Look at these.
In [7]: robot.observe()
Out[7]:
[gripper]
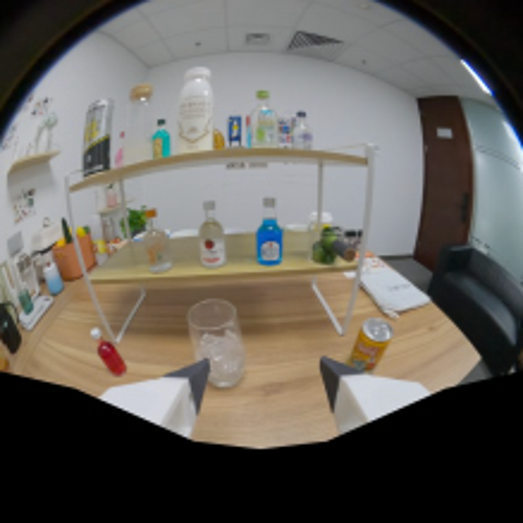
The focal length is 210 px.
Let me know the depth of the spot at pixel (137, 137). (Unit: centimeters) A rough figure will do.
It's 22 cm away.
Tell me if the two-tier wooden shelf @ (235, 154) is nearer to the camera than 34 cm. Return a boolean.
True
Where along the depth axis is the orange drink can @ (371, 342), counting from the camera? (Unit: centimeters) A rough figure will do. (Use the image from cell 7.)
Around 25 cm.
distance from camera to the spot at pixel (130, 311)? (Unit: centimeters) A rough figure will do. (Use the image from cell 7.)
Looks like 45 cm.
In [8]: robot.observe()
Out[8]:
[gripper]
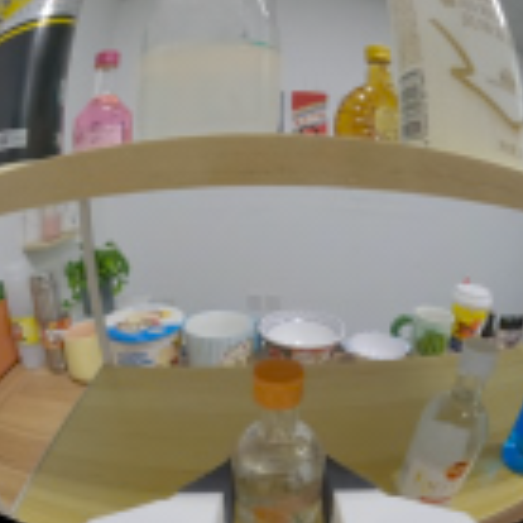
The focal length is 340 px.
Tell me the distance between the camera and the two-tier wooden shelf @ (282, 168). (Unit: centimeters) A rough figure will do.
Around 7 cm.
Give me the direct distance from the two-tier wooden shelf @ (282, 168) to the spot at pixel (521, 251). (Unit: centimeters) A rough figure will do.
Roughly 281 cm.
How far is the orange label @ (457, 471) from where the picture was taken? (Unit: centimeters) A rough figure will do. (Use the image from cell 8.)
It's 11 cm away.
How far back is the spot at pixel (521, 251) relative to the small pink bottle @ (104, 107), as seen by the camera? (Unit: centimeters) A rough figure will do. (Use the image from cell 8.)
Estimated 183 cm.
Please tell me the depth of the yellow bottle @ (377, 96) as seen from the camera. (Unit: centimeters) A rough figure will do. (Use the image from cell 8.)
Looks like 19 cm.
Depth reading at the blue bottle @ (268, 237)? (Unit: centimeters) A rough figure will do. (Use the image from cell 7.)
30 cm or so.
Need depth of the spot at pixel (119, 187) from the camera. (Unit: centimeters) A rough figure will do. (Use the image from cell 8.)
Roughly 7 cm from the viewpoint.
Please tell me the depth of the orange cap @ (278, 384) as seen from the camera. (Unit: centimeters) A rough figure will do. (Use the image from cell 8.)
Maybe 10 cm.
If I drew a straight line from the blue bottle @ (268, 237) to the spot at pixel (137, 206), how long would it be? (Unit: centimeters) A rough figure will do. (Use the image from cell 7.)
Approximately 202 cm.
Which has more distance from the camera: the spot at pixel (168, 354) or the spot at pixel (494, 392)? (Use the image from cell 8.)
The spot at pixel (168, 354) is farther.
